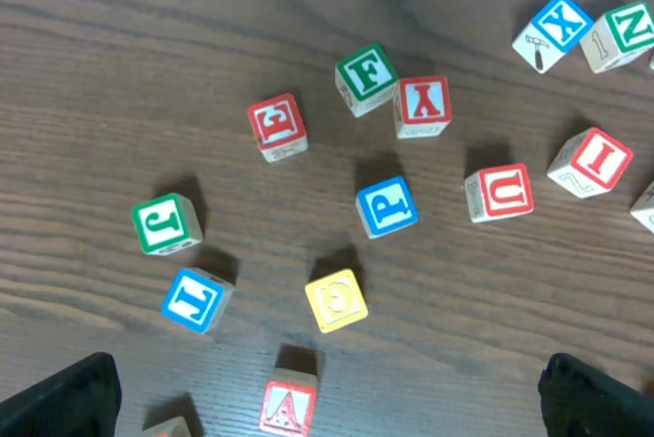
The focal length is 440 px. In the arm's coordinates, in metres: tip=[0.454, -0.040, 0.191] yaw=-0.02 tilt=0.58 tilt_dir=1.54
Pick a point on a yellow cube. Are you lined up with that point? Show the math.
Yellow cube: at (333, 291)
Spot straight below the gripper: (319, 314)
Error right in the image ~ 0.008 m
Error up in the image ~ 0.014 m
Image right, in the arm's axes = (cos(yaw), sin(yaw)) = (cos(-0.02), sin(-0.02)) = (1.000, -0.020)
Image up, in the arm's axes = (-sin(yaw), cos(yaw)) = (0.020, 1.000)
Move = error right * image right + error up * image up = 0.008 * (1.000, -0.020) + 0.014 * (0.020, 1.000) = (0.008, 0.014) m
Goal = tip + move = (0.454, -0.040) + (0.008, 0.014) = (0.462, -0.026) m
Length of the move = sqrt(0.008**2 + 0.014**2) = 0.016 m
Lined up (within 0.02 m)? 0.016 < 0.02, so yes
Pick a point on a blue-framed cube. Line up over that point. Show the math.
Blue-framed cube: at (384, 200)
Spot straight below the gripper: (319, 314)
Error right in the image ~ 0.038 m
Error up in the image ~ 0.069 m
Image right, in the arm's axes = (cos(yaw), sin(yaw)) = (cos(-0.02), sin(-0.02)) = (1.000, -0.020)
Image up, in the arm's axes = (-sin(yaw), cos(yaw)) = (0.020, 1.000)
Move = error right * image right + error up * image up = 0.038 * (1.000, -0.020) + 0.069 * (0.020, 1.000) = (0.039, 0.068) m
Goal = tip + move = (0.454, -0.040) + (0.039, 0.068) = (0.493, 0.028) m
Length of the move = sqrt(0.039**2 + 0.068**2) = 0.078 m
Lined up before moving (within 0.02 m)? 0.078 >= 0.02, so no
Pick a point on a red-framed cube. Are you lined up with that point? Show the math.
Red-framed cube: at (273, 114)
Spot straight below the gripper: (319, 314)
Error right in the image ~ -0.030 m
Error up in the image ~ 0.121 m
Image right, in the arm's axes = (cos(yaw), sin(yaw)) = (cos(-0.02), sin(-0.02)) = (1.000, -0.020)
Image up, in the arm's axes = (-sin(yaw), cos(yaw)) = (0.020, 1.000)
Move = error right * image right + error up * image up = -0.030 * (1.000, -0.020) + 0.121 * (0.020, 1.000) = (-0.028, 0.122) m
Goal = tip + move = (0.454, -0.040) + (-0.028, 0.122) = (0.426, 0.082) m
Length of the move = sqrt((-0.028)**2 + 0.122**2) = 0.125 m
Lined up (within 0.02 m)? 0.125 >= 0.02, so no
